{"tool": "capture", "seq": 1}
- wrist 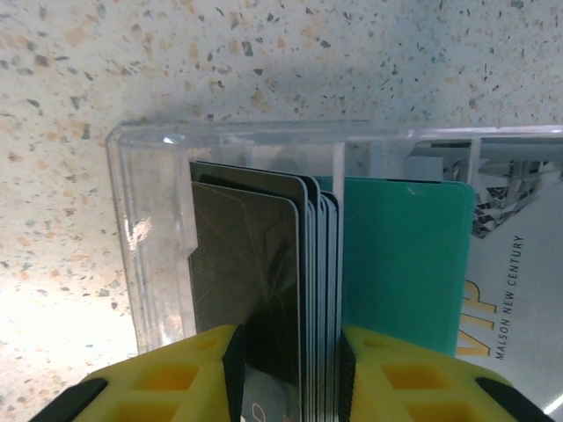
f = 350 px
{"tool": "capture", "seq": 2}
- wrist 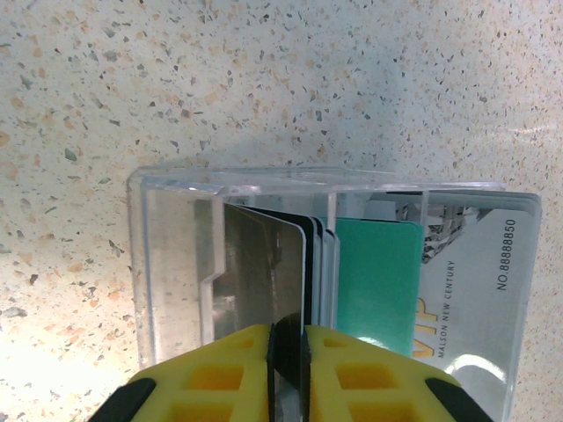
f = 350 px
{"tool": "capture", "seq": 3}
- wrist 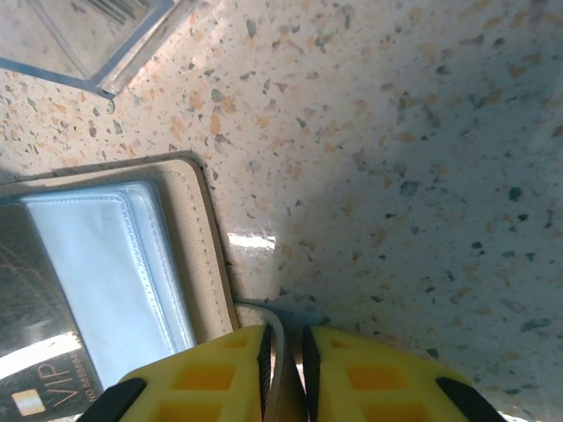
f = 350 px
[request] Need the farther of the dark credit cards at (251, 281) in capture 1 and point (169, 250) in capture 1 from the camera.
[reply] point (169, 250) in capture 1
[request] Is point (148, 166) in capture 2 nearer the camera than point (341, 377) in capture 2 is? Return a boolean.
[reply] false
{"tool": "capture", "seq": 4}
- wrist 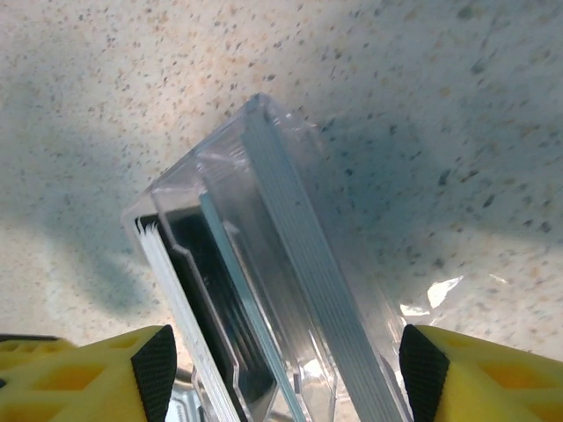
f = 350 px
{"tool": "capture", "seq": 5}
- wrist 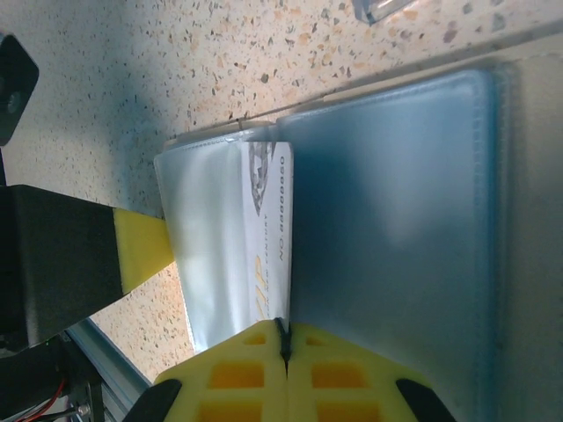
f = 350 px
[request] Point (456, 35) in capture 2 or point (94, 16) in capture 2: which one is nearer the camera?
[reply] point (94, 16) in capture 2
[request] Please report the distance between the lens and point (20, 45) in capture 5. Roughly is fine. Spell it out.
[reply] fifteen centimetres
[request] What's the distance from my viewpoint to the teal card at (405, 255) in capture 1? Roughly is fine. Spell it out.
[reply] nine centimetres
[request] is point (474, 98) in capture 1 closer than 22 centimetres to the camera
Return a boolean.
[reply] true
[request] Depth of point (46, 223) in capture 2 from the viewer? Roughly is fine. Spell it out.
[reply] eleven centimetres
